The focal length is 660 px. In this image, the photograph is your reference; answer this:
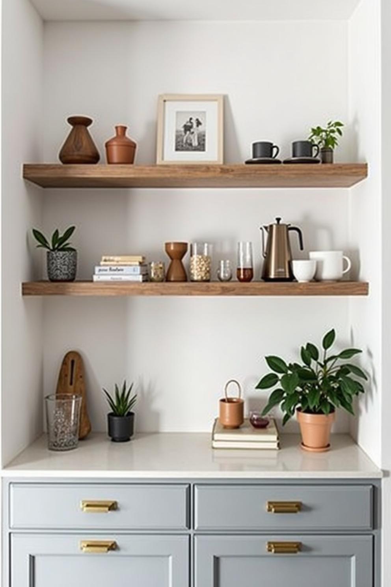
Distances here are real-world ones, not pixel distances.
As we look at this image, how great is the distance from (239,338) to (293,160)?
28.4 inches

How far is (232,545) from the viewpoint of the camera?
6.95 ft

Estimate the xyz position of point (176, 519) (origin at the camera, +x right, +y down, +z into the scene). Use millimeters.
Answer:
(-60, 720, 2119)

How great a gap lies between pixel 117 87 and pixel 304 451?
157 centimetres

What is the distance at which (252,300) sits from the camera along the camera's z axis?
8.64ft

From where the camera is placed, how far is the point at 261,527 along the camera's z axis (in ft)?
6.94

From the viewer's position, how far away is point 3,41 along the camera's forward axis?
7.05 feet

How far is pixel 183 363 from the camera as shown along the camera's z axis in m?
2.64

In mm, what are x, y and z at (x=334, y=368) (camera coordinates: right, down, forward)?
(533, 288, 2545)

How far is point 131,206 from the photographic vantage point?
8.66ft

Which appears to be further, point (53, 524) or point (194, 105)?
point (194, 105)

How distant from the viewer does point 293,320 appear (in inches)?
104

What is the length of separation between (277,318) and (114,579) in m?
1.12

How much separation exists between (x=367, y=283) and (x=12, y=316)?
1.22 m

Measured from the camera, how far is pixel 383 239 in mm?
2162

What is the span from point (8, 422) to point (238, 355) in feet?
3.01

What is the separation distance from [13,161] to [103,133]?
1.63 feet

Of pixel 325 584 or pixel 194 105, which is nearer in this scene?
pixel 325 584

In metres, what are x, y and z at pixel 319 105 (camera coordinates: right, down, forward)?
(0.49, -0.74, 2.61)

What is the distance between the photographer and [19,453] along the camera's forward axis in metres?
2.33
